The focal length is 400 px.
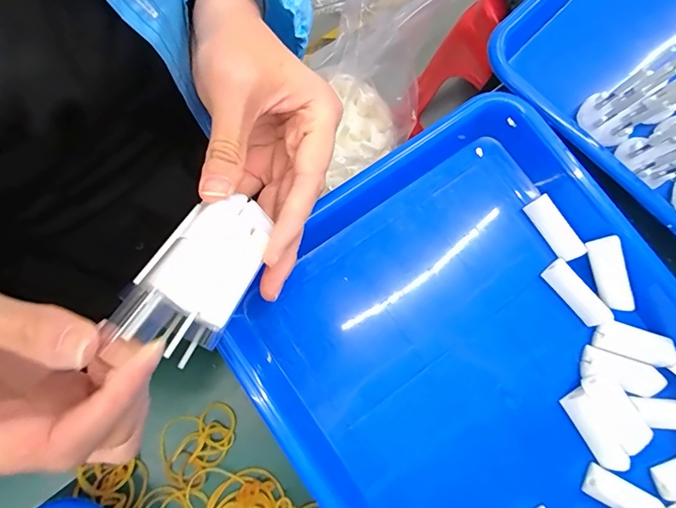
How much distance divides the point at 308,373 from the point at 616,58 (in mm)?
334

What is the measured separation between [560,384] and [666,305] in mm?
85

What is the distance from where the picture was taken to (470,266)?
269 mm

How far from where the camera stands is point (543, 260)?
0.274 metres

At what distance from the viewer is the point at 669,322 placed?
10.24 inches

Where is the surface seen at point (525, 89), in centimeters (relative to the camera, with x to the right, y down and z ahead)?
(12.7, -11.1, 27.1)

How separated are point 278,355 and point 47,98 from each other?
17.2 centimetres

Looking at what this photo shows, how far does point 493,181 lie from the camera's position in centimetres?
28.0

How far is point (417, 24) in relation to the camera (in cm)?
82.2

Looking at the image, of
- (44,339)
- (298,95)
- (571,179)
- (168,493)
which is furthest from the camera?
(571,179)

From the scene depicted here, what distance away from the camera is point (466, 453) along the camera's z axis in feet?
0.820

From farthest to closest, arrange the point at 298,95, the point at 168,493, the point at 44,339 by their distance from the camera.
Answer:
the point at 168,493 > the point at 298,95 > the point at 44,339

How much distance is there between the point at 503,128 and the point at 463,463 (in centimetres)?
22.0

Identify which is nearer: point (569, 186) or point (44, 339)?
point (44, 339)

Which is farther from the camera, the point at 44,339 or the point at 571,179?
the point at 571,179

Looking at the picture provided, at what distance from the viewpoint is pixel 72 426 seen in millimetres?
135

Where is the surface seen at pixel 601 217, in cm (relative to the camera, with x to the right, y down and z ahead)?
(17.1, -2.4, 26.1)

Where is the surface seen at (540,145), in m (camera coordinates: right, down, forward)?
(0.134, -0.072, 0.268)

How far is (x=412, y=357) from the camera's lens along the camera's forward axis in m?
0.257

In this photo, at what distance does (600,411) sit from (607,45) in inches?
11.12

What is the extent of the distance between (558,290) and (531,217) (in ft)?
0.170

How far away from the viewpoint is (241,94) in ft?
0.571

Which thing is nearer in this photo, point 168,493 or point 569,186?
point 168,493
